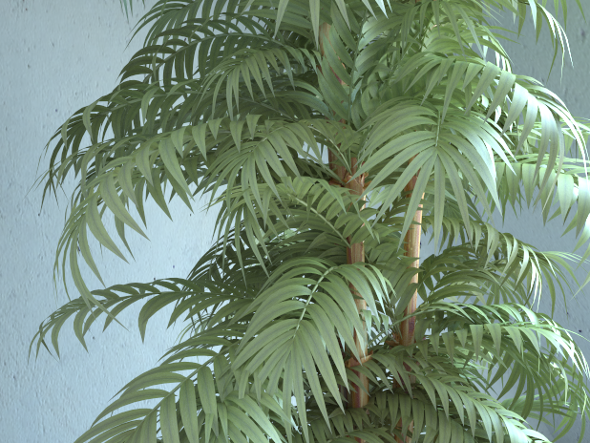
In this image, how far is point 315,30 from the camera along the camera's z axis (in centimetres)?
84

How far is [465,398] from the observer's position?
1.10m

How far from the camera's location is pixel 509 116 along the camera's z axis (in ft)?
2.66

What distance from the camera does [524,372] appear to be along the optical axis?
1.28 meters

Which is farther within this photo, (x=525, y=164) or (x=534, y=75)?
(x=534, y=75)

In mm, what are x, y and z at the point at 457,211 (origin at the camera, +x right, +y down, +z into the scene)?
(291, -18, 1504)

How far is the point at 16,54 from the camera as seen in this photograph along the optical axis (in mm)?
2037

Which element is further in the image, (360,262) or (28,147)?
(28,147)

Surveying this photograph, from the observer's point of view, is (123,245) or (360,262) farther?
(123,245)

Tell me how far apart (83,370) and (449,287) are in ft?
3.70

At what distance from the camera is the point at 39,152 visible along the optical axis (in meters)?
2.06

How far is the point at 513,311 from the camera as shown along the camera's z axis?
1.20 meters

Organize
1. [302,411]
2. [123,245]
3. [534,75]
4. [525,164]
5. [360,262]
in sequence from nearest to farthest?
[302,411], [525,164], [360,262], [534,75], [123,245]

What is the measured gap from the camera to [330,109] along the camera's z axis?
47.6 inches

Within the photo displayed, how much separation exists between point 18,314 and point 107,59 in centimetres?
67

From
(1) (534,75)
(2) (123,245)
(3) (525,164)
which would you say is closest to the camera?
(3) (525,164)

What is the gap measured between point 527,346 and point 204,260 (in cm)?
52

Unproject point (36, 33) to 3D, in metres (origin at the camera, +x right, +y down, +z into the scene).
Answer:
(-0.62, -0.45, 2.06)

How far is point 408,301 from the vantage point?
122 centimetres

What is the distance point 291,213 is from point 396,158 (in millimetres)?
269

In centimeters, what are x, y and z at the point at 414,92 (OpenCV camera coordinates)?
(15, -16, 106)

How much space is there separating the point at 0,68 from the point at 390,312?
1242 mm

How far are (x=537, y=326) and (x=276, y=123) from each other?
0.44m
